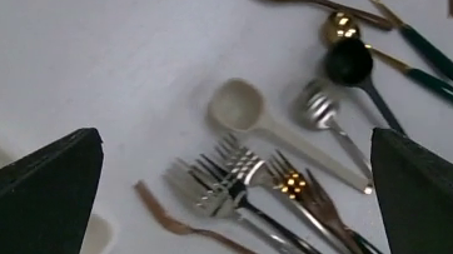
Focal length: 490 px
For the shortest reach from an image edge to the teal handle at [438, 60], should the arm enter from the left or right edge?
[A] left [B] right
[B]
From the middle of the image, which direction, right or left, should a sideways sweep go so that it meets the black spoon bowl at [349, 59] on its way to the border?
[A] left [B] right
[B]
